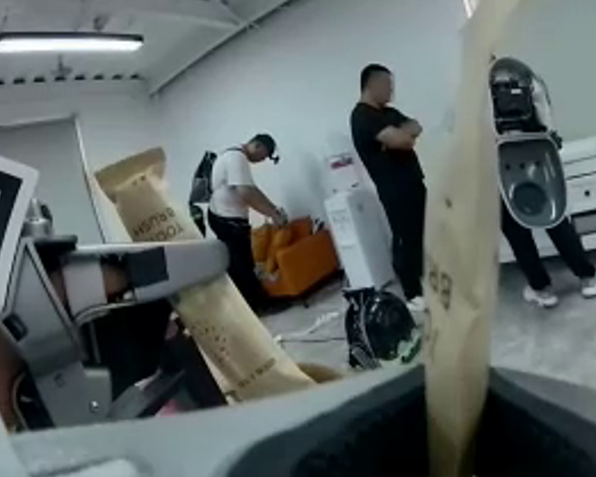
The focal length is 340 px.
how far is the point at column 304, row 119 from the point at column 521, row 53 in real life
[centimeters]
Just about 207.8 cm.

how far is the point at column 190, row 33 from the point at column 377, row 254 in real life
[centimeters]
Just about 317.7 cm.

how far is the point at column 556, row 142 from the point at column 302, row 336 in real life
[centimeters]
Just about 211.2 cm.

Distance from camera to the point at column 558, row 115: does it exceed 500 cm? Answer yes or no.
no

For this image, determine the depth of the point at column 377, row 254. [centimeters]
About 295.8 cm from the camera.

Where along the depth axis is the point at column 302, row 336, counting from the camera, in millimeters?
I'd estimate 2591 mm.

